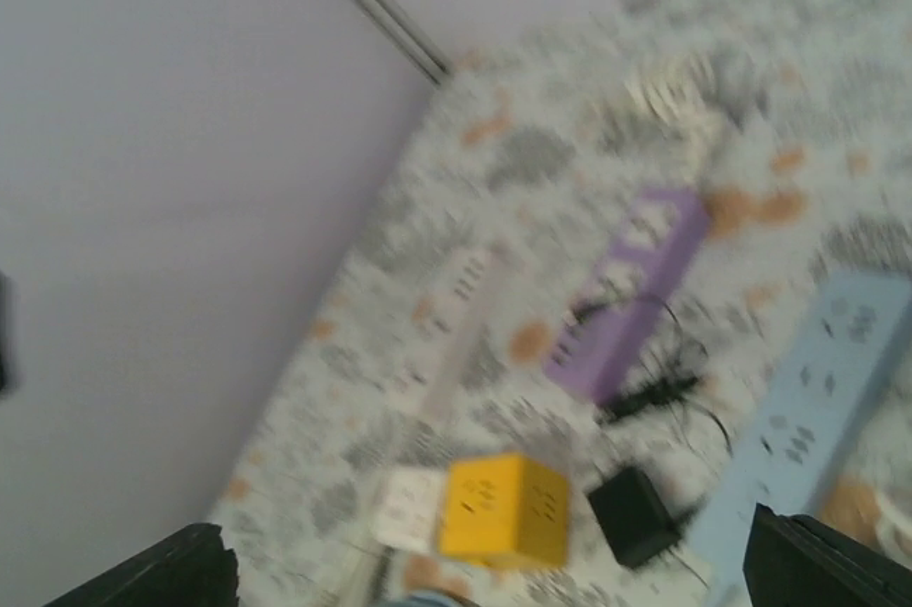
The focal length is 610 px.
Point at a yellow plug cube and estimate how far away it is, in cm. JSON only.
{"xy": [506, 516], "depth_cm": 35.0}
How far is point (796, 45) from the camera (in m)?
0.45
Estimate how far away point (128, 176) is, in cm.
63.2
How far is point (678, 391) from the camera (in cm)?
37.1
